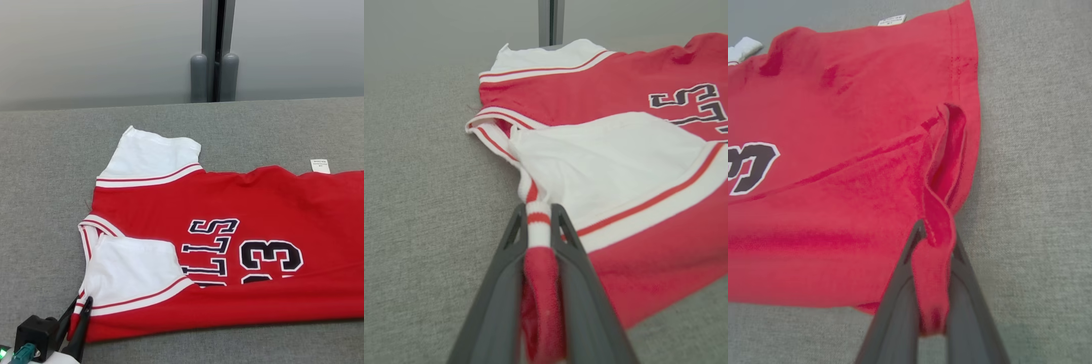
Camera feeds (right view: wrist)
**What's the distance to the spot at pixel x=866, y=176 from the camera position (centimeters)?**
14.2 cm, roughly.

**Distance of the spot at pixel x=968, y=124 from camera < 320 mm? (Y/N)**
Y

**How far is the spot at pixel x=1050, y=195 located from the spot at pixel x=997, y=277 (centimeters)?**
approx 4.7 cm

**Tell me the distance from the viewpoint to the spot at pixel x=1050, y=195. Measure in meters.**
The spot at pixel x=1050, y=195 sits about 0.115 m away.

